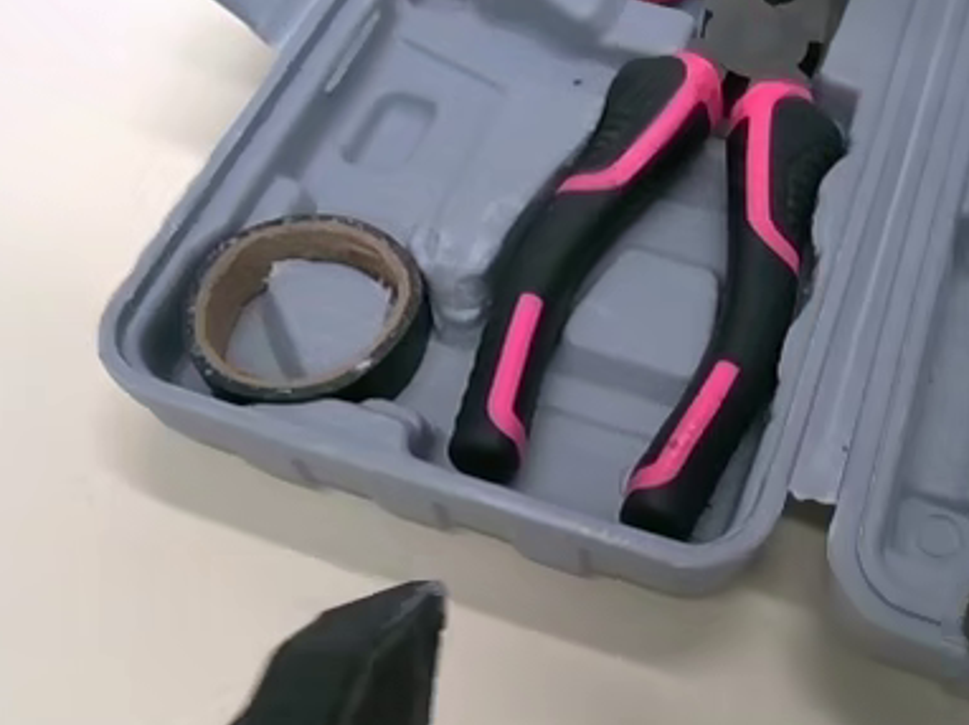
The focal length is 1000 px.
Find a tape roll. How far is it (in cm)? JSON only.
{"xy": [237, 272], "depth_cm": 18.0}
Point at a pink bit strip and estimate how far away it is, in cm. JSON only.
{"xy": [703, 84], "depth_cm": 19.5}
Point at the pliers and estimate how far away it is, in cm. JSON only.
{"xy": [764, 26], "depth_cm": 21.0}
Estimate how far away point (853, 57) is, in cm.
20.6
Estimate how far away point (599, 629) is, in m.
0.17
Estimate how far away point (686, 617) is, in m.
0.17
